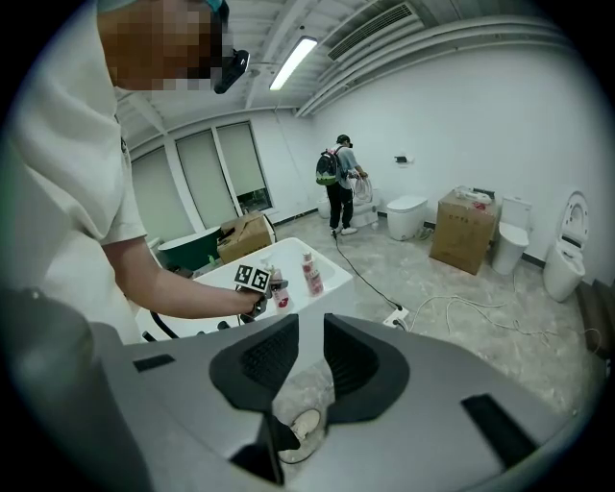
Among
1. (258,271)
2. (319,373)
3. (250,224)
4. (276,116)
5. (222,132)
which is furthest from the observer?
(276,116)

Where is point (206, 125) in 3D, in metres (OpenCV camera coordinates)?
(-2.118, -2.456, 2.085)

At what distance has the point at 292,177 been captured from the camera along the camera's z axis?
3.36 metres

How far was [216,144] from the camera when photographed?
233.6cm

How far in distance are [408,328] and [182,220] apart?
397.0 cm

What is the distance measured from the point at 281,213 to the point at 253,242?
1741 millimetres

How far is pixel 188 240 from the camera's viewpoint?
2.09 metres

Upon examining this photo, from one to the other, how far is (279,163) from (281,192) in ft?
2.25

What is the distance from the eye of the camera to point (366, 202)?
2334mm

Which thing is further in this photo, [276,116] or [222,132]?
[276,116]

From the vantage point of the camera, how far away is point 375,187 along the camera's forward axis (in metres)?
2.54

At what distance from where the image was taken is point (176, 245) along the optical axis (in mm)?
1968

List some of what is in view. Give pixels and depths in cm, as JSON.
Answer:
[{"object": "held bottle", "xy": [279, 291], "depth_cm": 51.7}, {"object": "backpack", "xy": [328, 168], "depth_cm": 174.0}]

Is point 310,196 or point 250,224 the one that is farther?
point 310,196

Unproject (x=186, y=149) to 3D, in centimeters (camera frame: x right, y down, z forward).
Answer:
(-251.4, -197.1, 212.2)

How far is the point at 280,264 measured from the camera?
4.019 feet

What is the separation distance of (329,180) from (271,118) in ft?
8.18

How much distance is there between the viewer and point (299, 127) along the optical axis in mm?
2992
